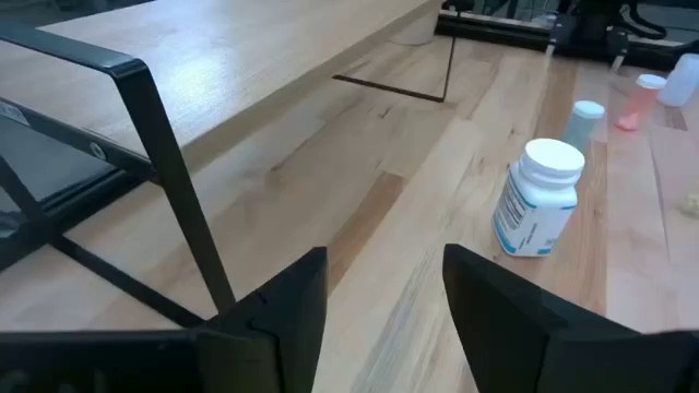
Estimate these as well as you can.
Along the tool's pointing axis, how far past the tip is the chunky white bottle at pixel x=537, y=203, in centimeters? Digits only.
13.3
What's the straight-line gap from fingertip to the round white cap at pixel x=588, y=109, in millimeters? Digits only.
338
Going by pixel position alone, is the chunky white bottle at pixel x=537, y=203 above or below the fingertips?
above
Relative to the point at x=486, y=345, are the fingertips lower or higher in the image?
higher
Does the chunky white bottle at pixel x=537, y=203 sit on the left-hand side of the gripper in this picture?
no
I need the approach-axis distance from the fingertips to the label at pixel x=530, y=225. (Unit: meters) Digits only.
0.139
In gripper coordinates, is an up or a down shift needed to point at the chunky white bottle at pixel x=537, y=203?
down
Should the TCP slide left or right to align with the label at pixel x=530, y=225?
right
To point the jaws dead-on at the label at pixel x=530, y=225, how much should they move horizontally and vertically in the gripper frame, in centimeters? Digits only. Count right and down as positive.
[11.9, 5.0]
